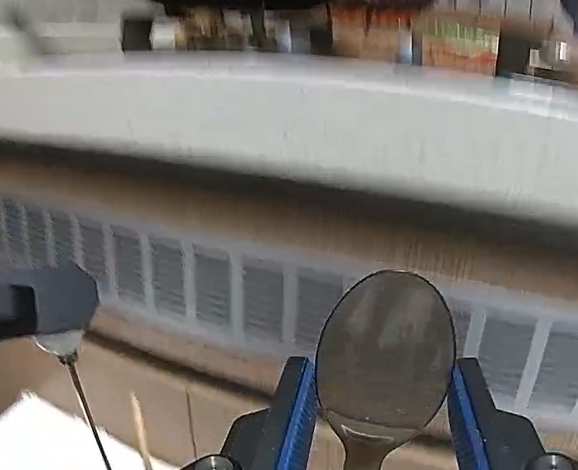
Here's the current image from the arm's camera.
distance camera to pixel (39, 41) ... 69.9 centimetres
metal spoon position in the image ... (385, 351)
